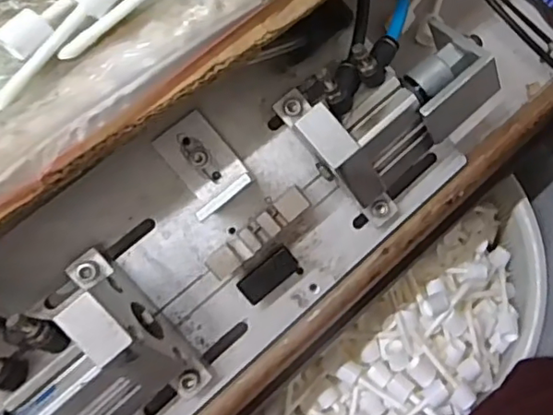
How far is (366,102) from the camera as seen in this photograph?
0.343m

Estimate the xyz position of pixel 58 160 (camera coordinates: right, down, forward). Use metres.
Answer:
(-0.098, -0.026, 0.304)

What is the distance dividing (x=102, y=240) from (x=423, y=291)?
29.2 cm

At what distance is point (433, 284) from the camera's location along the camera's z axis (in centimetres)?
54.5

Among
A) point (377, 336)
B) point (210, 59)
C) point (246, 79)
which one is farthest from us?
point (377, 336)

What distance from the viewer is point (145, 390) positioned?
374 millimetres

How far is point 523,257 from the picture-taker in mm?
571

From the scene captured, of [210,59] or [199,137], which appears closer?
[210,59]

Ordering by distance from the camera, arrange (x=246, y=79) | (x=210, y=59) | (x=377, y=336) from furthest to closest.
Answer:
(x=377, y=336), (x=246, y=79), (x=210, y=59)

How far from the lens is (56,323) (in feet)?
1.127

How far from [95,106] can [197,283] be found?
149 millimetres

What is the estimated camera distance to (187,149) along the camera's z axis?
401 millimetres

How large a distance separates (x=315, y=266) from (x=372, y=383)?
190 millimetres

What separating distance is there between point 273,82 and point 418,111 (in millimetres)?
110

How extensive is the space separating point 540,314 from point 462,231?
11.2 cm

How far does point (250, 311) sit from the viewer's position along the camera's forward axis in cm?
41.2

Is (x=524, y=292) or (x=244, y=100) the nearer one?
(x=244, y=100)

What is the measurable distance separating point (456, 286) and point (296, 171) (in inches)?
9.67

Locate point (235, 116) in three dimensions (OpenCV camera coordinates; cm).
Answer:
(-2.5, -6.3, 40.0)

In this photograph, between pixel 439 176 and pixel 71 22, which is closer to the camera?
pixel 71 22

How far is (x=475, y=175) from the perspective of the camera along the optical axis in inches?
16.17

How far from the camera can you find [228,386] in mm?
413

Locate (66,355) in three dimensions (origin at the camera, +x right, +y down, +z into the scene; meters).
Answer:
(-0.102, 0.072, 0.353)
